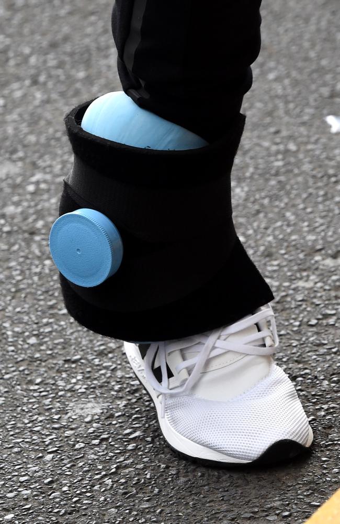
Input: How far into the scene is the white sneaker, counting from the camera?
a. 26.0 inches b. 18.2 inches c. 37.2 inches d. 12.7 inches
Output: c
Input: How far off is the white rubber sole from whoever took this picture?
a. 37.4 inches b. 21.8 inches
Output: a
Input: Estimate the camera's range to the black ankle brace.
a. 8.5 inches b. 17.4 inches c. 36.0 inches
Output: c
